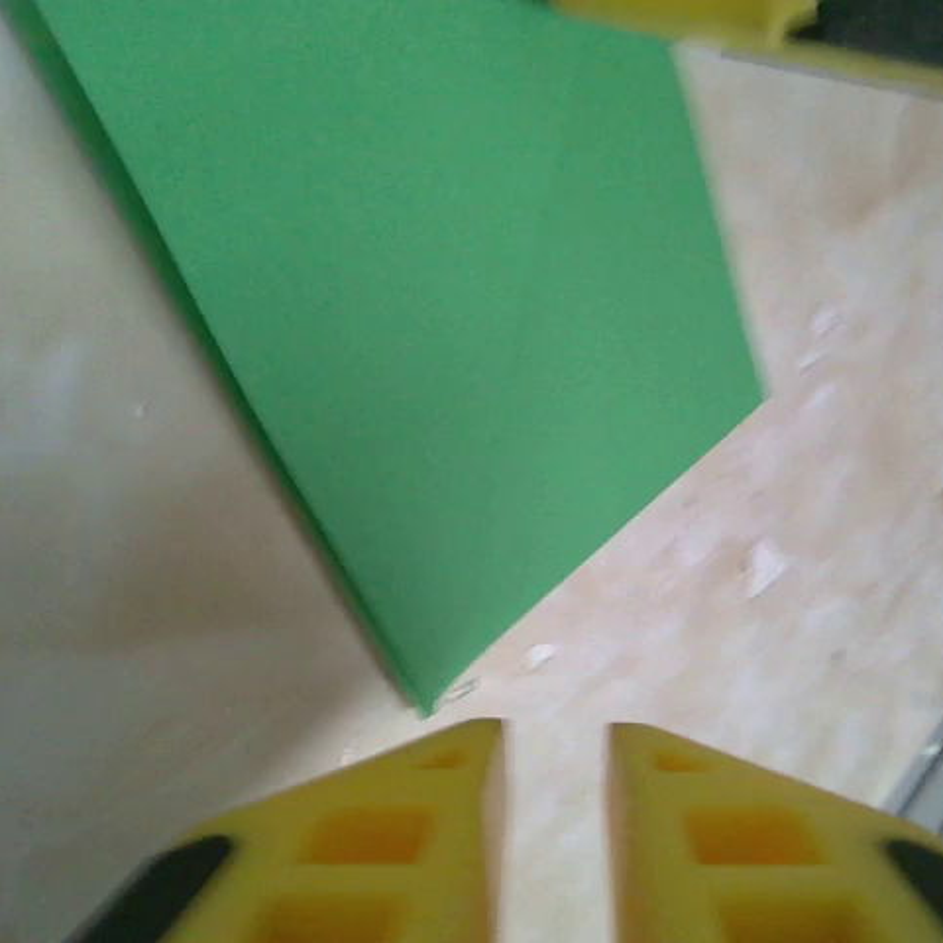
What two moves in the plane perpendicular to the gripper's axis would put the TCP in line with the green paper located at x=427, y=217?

0.018 meters left and 0.058 meters up.

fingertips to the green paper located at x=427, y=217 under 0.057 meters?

No.

